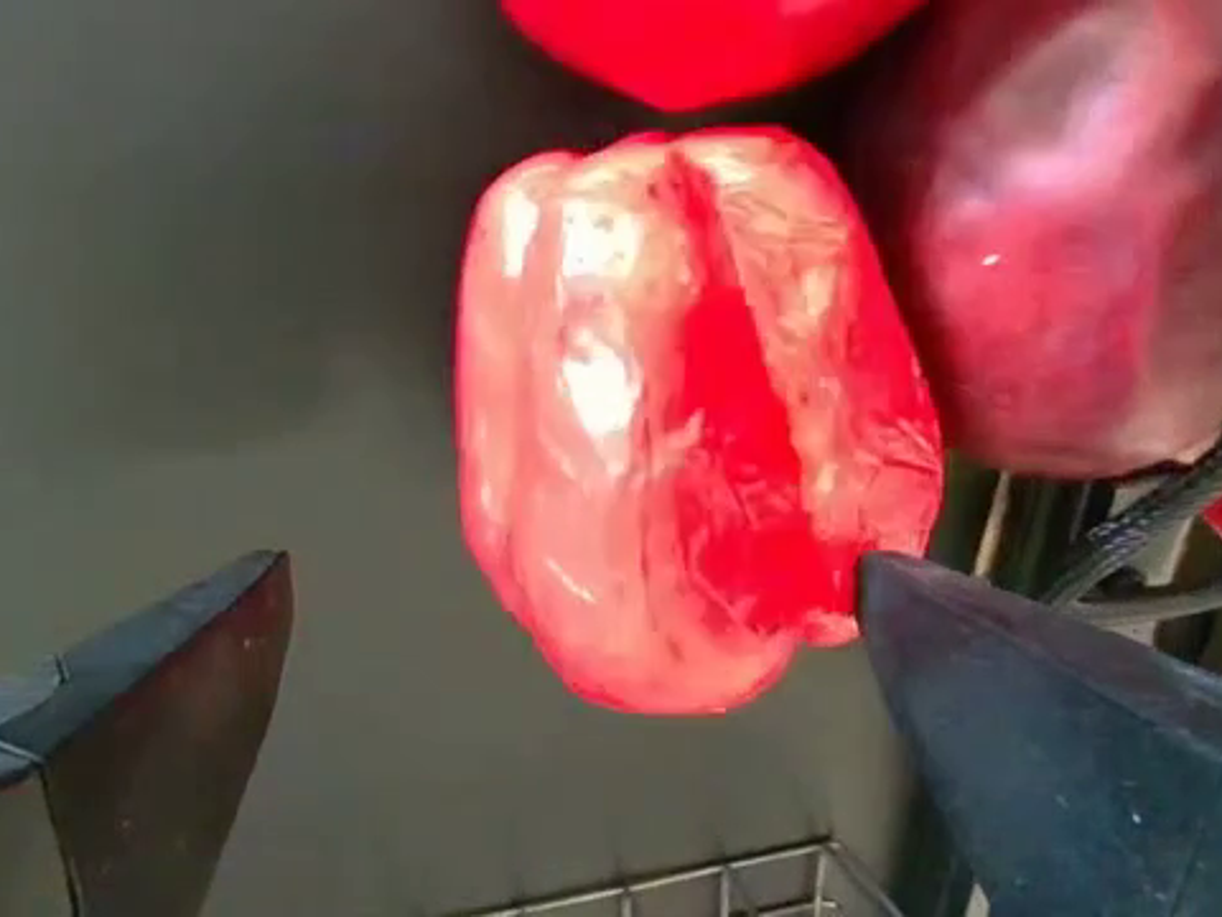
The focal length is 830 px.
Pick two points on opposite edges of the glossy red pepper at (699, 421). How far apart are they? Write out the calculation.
Real size ~ 7.6 cm
Edge pixels: (457, 438), (932, 406)
Size in the image = sqrt((932 - 457)**2 + (438 - 406)**2) = 476 px
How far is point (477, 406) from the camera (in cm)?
12.9
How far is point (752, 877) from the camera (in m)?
0.248
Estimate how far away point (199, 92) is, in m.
0.142
